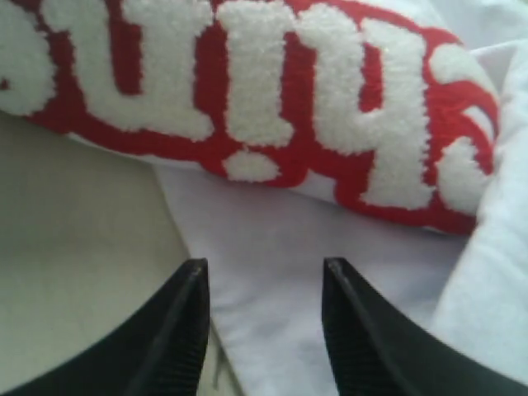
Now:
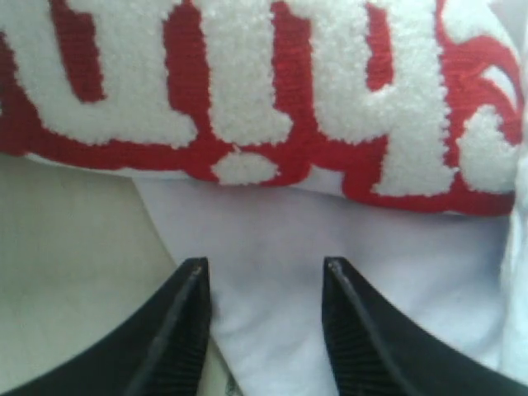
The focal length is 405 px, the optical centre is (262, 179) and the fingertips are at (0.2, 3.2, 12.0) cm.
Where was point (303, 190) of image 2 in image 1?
[300, 194]
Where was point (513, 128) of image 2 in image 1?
[487, 159]
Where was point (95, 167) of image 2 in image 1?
[125, 151]
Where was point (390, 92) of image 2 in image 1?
[378, 115]
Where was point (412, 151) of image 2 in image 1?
[395, 167]
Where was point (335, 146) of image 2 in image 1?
[328, 155]
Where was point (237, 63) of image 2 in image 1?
[252, 77]
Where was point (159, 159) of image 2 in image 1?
[179, 150]
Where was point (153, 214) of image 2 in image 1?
[169, 199]
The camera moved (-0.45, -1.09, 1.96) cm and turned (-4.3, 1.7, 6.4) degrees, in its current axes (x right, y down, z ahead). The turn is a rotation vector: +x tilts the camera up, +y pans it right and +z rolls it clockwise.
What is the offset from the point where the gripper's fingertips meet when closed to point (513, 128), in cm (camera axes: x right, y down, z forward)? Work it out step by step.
Match in image 1: (487, 159)
Lens distortion: small
Without the rotation = (487, 159) rotated by (4.3, -1.7, -6.4) degrees = (468, 105)
Disparity in x = 468 − 513 = -45 px
Pixels from centre = 468 − 262 = 206 px
Depth = (focal length × move right − pixels from centre × move ahead) / disparity = (405 × (-0.45) − 206 × 1.96) / (-45) = (-182.25 − 403.76) / (-45) = -586.01 / (-45) = 13.0 cm
Right of the camera = (x − centre x) × depth / focal length = (513 − 262) × 13.0 / 405 = 8.1 cm
Down from the camera = (y − centre y) × depth / focal length = (128 − 179) × 13.0 / 405 = -1.6 cm
From the fingertips = (right, down, depth) − fingertips = (8.1, -1.6, 13.0) − (0.2, 3.2, 12.0) = (7.9, -4.8, 1.0) cm
If I closed now, would that point be between the fingertips? no
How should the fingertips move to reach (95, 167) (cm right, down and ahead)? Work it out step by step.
Match in image 1: (125, 151)
Lens distortion: small
Without the rotation = (125, 151) rotated by (4.3, -1.7, -6.4) degrees = (106, 136)
Disparity in y = 136 − 167 = -31 px
Pixels from centre = 136 − 179 = -43 px
Depth = (focal length × move down − pixels from centre × move ahead) / disparity = (405 × (-1.09) − (-43) × 1.96) / (-31) = (-441.45 − (-84.28)) / (-31) = -357.17 / (-31) = 11.5 cm
Right of the camera = (x − centre x) × depth / focal length = (95 − 262) × 11.5 / 405 = -4.7 cm
Down from the camera = (y − centre y) × depth / focal length = (167 − 179) × 11.5 / 405 = -0.3 cm
From the fingertips = (right, down, depth) − fingertips = (-4.7, -0.3, 11.5) − (0.2, 3.2, 12.0) = (-4.9, -3.5, -0.5) cm
If I closed now, would that point be between the fingertips? no
